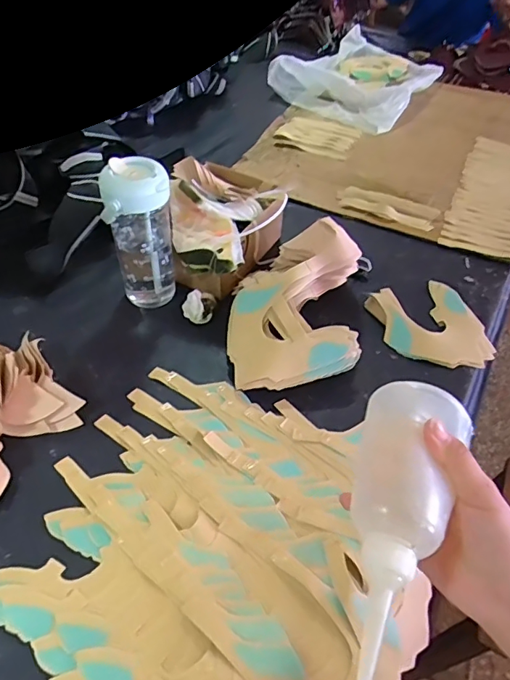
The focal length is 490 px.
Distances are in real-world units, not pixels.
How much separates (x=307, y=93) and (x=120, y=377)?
968 millimetres

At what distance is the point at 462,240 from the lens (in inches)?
35.29

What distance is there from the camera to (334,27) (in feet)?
5.404

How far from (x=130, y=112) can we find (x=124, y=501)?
964 millimetres

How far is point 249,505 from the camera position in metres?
0.544

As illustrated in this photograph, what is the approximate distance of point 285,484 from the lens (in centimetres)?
56.4

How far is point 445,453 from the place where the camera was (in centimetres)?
28.9

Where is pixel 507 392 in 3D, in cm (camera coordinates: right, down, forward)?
(89.2, 18.5, 171.5)

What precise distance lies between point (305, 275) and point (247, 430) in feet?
0.775

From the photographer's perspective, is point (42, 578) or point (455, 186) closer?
point (42, 578)

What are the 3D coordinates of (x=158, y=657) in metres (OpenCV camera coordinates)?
(-0.088, 0.291, 0.445)

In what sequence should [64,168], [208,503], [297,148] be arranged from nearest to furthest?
[208,503] < [64,168] < [297,148]

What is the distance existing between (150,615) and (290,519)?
0.168 metres

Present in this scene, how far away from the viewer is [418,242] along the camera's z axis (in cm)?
90.7

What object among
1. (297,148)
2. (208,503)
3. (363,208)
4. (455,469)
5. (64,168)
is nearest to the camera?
(455,469)

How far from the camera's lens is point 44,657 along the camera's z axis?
44.1 centimetres

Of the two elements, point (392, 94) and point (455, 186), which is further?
point (392, 94)

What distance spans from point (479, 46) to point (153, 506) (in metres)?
1.781

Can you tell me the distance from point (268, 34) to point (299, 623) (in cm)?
151.5

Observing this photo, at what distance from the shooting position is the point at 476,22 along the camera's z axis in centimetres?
162.8

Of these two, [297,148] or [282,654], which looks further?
[297,148]

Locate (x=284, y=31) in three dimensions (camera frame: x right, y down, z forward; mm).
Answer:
(100, -1062, 1672)

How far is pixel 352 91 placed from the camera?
123.3cm
